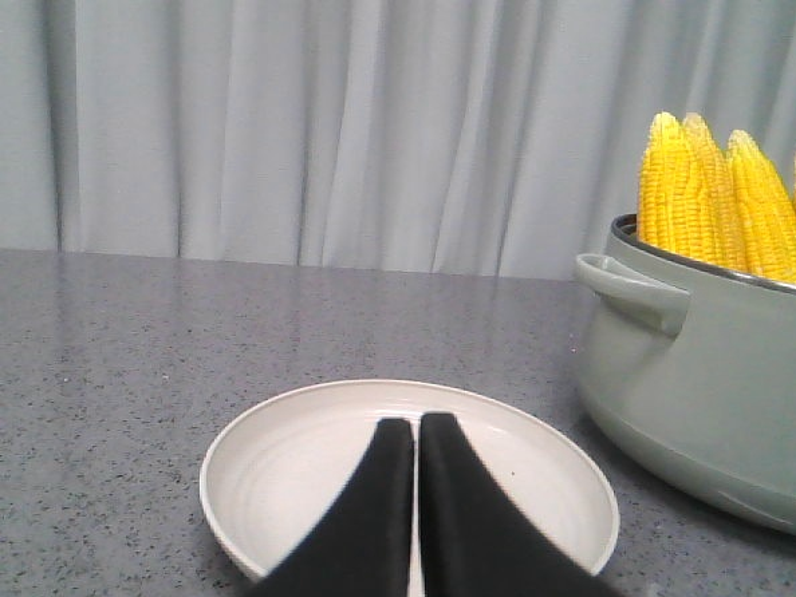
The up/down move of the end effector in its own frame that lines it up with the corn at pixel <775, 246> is 0.064 m down.
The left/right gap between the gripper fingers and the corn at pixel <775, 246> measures 0.249 m to the right.
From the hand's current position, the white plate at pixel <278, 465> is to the left.
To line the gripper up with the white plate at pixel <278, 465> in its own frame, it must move 0.137 m down.
